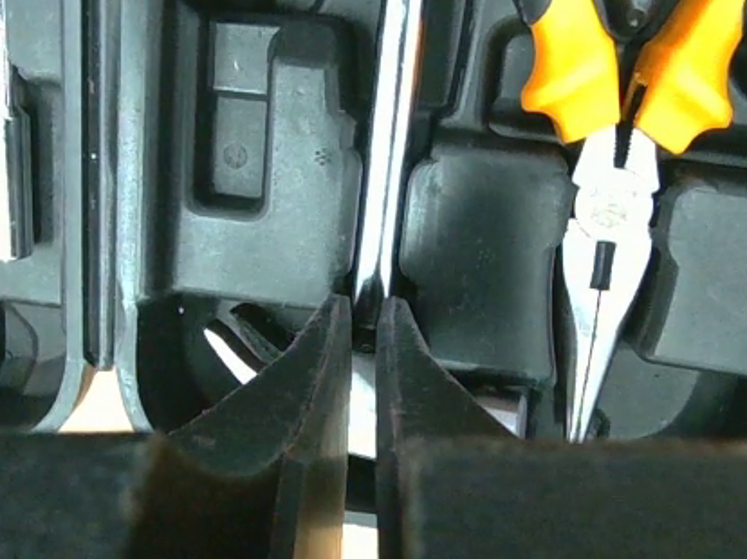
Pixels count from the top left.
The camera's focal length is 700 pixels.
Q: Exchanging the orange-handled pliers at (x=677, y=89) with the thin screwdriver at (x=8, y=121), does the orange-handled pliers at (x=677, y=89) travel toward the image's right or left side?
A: Left.
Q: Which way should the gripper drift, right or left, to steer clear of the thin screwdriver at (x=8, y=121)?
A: Right.
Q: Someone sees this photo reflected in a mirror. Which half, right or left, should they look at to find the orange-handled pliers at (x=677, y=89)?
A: Left.
